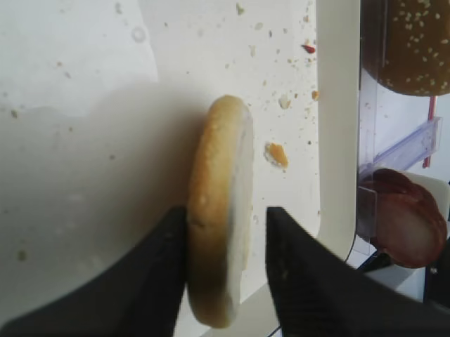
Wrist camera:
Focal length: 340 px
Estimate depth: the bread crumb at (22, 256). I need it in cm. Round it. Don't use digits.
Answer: Thirteen centimetres
